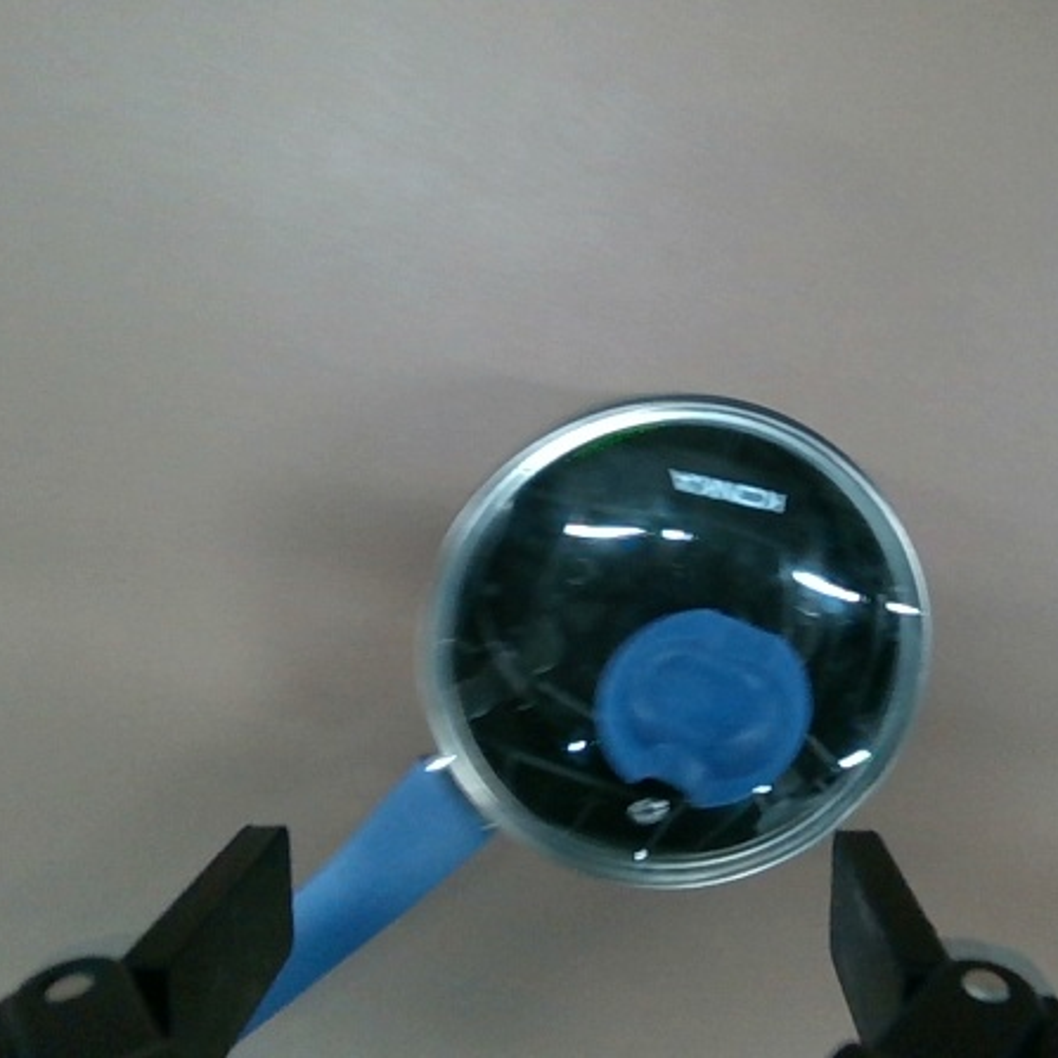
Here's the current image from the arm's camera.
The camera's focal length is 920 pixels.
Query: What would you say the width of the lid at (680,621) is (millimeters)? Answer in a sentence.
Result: From the image, the width of the lid at (680,621) is estimated at 166 mm.
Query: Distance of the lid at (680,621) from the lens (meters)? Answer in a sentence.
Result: The range from the camera to the lid at (680,621) is 0.265 m.
